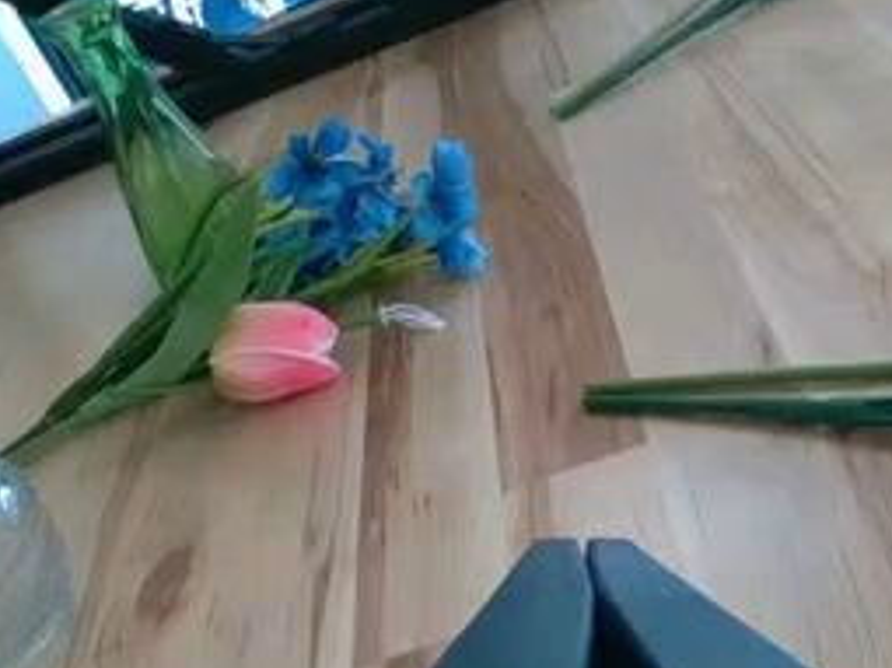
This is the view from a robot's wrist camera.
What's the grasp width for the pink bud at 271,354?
Close to 4.0 cm.
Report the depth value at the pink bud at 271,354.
Around 39.5 cm.
